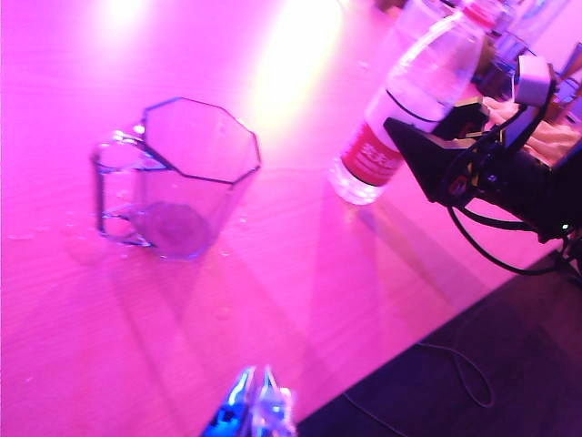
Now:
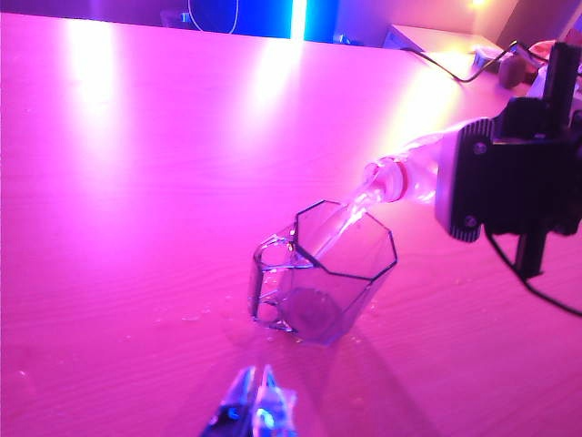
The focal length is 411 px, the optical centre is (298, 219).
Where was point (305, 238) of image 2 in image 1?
[155, 137]
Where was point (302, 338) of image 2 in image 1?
[164, 254]
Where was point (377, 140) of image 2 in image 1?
[254, 50]
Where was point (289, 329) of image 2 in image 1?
[146, 243]
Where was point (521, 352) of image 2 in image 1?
[378, 257]
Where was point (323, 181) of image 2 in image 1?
[189, 88]
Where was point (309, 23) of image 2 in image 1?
out of view
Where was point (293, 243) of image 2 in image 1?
[142, 143]
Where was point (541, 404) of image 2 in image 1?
[393, 300]
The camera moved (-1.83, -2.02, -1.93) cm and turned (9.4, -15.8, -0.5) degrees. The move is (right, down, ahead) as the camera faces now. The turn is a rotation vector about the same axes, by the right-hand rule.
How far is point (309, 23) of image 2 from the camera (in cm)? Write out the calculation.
Same point in image 1: out of view, so can't triangulate
Depth ≈ 129.9 cm
